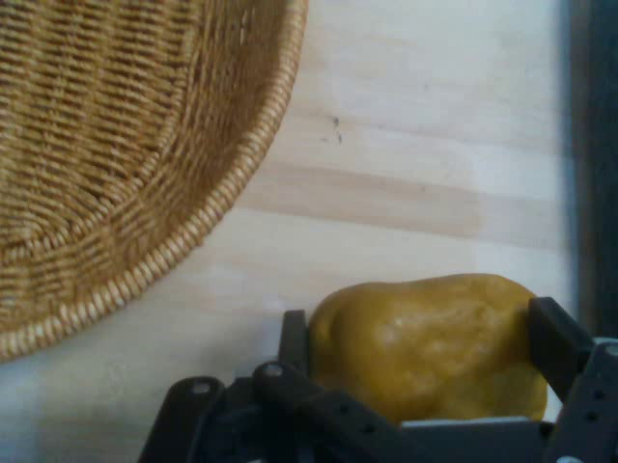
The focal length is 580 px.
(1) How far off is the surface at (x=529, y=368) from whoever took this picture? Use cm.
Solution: 17.1 cm.
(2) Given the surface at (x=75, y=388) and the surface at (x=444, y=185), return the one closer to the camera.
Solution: The surface at (x=75, y=388).
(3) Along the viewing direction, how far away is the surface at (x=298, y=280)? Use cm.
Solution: 26.0 cm.
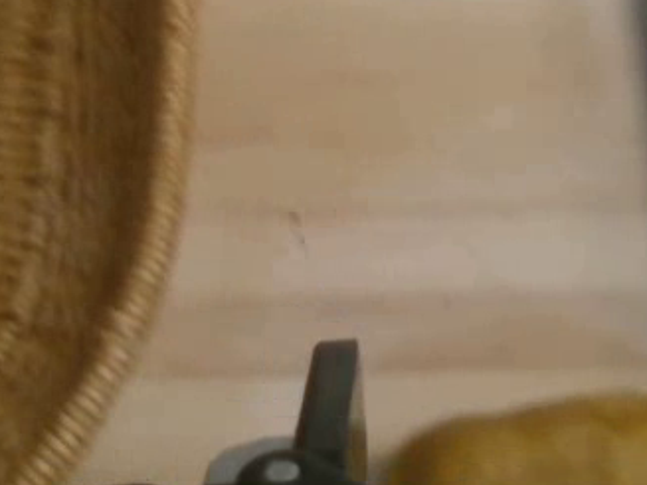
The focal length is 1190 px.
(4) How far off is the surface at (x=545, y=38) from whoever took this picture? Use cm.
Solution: 38.0 cm.
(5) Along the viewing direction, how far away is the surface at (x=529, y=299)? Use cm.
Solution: 35.8 cm.
